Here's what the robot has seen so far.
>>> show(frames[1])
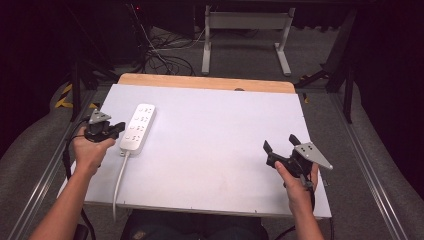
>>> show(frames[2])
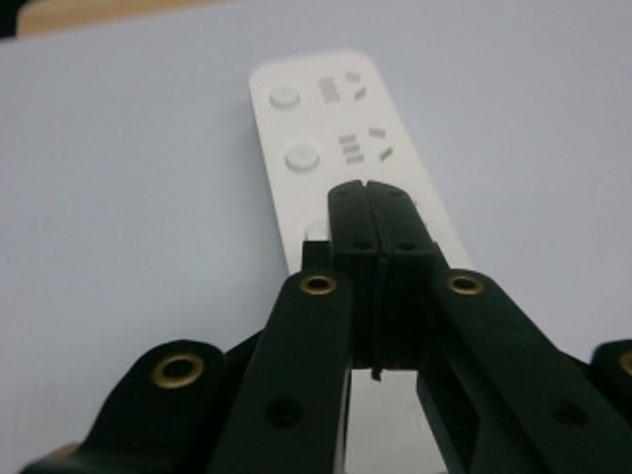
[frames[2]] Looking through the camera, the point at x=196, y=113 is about 263 millimeters away.
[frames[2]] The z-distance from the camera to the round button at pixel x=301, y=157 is 189 millimeters.
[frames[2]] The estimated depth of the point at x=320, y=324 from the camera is 67 millimeters.
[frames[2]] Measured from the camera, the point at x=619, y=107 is 249 millimeters away.
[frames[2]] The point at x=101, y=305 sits 190 millimeters from the camera.
